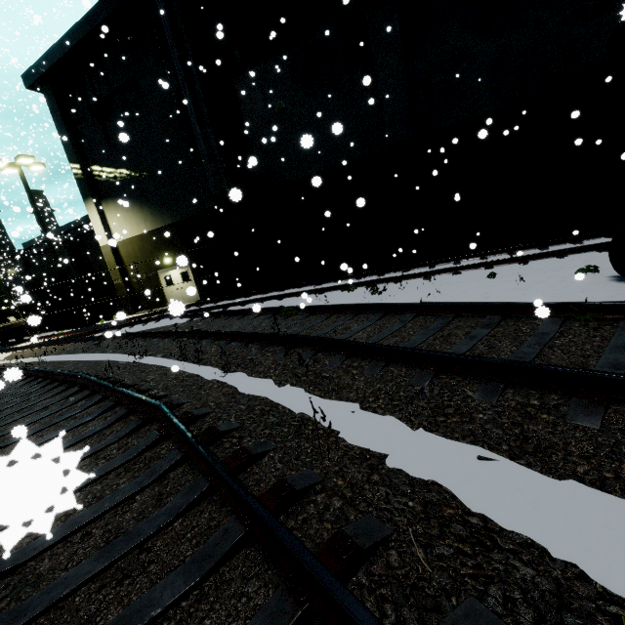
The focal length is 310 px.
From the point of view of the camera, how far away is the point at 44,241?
40.9m

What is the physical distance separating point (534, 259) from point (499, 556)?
8930 mm

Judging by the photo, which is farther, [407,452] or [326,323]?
[326,323]

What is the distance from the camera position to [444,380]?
3.62 m

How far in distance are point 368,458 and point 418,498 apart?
23.8 inches

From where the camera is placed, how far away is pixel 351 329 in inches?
254

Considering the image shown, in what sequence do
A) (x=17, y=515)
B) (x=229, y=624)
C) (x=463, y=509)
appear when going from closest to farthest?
(x=17, y=515)
(x=229, y=624)
(x=463, y=509)

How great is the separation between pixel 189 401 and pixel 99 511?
1985 millimetres

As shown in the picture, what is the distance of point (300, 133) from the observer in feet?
47.3

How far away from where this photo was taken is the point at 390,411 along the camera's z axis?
3453 millimetres

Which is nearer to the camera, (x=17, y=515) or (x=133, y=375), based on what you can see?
(x=17, y=515)

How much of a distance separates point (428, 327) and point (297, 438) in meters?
3.30

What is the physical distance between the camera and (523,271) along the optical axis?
809cm

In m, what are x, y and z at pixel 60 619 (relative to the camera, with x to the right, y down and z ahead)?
(-1.60, 1.94, 1.98)

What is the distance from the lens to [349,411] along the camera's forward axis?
146 inches

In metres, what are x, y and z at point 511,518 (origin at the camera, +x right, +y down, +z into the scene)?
(1.28, 1.33, 2.02)

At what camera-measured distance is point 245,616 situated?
68.8 inches

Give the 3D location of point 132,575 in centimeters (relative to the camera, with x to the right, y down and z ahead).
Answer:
(-125, 182, 216)

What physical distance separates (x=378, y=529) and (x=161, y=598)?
1.40m

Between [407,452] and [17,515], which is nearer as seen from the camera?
[17,515]

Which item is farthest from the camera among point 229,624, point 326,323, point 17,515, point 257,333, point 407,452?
point 326,323

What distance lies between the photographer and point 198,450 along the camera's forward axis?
9.72ft

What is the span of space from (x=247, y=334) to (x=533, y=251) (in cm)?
938
